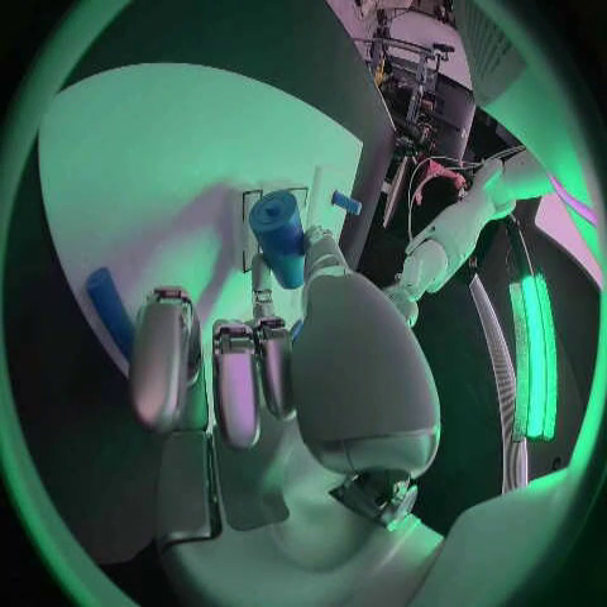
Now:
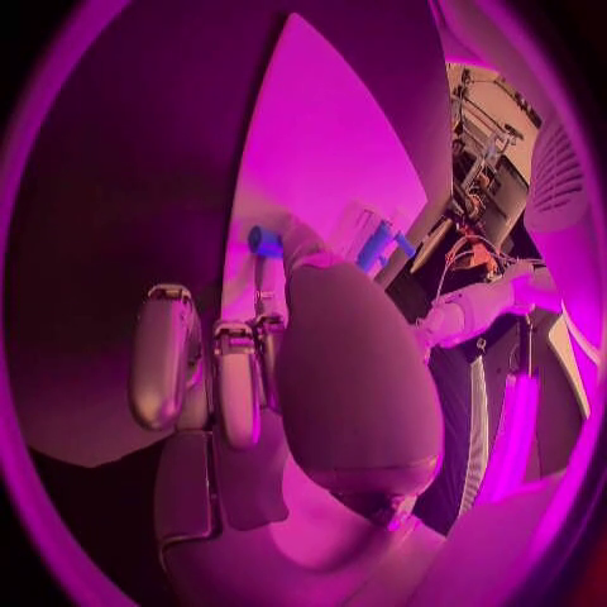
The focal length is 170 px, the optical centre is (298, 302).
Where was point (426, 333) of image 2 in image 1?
[409, 288]
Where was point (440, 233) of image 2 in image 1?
[401, 174]
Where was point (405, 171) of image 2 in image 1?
[303, 118]
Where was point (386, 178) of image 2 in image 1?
[272, 139]
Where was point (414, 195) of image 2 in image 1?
[337, 143]
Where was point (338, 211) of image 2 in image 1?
[211, 218]
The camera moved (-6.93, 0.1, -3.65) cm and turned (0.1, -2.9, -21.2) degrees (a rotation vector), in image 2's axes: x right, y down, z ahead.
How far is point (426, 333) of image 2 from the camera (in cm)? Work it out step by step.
In image 1: (409, 288)
Lens distortion: too large to triangulate
Depth ≈ 34.4 cm
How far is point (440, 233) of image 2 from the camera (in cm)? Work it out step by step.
In image 1: (401, 174)
Lens distortion: too large to triangulate
Depth ≈ 122.7 cm
